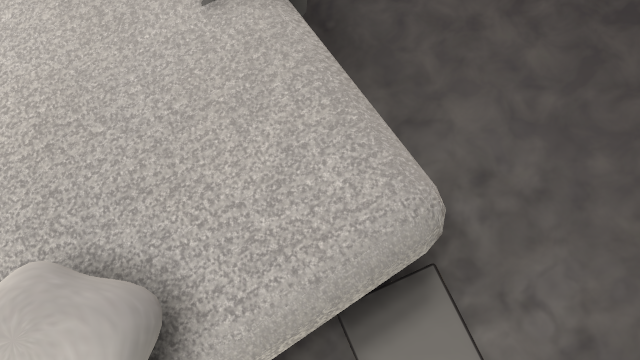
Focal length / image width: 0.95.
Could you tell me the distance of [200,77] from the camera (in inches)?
23.26

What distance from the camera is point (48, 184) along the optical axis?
0.58 meters

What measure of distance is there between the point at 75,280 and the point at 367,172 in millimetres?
252

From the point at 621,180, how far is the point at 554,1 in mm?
237

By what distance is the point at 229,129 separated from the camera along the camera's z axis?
56.7 cm

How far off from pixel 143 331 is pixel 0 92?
324mm

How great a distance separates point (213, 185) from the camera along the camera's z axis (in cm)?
55.1

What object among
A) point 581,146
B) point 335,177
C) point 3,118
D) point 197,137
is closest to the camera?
point 335,177

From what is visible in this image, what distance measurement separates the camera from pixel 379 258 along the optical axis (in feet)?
1.71

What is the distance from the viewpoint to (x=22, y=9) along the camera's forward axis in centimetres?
65.5

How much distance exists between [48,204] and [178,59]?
184mm

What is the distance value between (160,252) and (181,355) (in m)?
0.09

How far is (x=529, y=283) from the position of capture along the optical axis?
64.3 cm

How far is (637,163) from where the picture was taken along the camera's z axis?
666 mm

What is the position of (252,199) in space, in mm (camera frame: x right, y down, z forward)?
(-60, 17, 540)

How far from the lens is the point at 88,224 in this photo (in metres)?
0.56

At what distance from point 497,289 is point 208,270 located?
310 mm

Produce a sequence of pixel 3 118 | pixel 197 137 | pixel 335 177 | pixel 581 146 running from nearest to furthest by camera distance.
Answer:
pixel 335 177, pixel 197 137, pixel 3 118, pixel 581 146

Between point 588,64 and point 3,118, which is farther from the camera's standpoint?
point 588,64

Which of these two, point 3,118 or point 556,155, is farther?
point 556,155

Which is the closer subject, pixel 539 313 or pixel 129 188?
pixel 129 188

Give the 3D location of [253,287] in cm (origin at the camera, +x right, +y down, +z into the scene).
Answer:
(-5.6, 9.0, 51.4)

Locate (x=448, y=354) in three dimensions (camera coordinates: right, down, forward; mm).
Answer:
(131, 178, 625)
